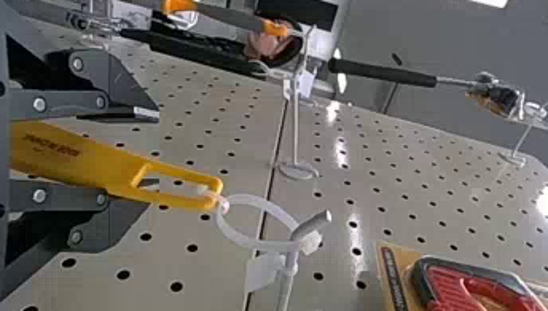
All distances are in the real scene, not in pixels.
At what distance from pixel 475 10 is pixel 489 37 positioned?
0.791 feet

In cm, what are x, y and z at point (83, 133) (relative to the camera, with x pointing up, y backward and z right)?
(1.9, -29.6, -15.6)

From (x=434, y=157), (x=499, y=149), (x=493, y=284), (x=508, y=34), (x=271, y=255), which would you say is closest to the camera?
(x=271, y=255)

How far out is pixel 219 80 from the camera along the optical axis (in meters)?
0.468

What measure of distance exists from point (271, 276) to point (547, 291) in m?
0.200

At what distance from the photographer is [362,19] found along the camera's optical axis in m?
3.195

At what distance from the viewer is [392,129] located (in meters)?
0.468

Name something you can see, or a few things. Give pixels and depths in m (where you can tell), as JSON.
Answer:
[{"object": "white hook", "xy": [293, 246], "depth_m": 0.121}, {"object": "yellow handle", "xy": [75, 158]}]

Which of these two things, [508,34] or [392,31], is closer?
[508,34]

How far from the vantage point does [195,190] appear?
0.873ft

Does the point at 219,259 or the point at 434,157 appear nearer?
the point at 219,259

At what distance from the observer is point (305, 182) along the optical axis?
1.022 ft

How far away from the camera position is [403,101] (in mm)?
2717

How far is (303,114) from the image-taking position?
0.442 m

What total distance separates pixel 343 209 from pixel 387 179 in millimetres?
86

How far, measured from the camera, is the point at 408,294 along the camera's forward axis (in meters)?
0.192

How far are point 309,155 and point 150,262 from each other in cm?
19.5

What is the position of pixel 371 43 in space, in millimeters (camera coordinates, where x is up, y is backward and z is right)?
(1008, -3044, 887)
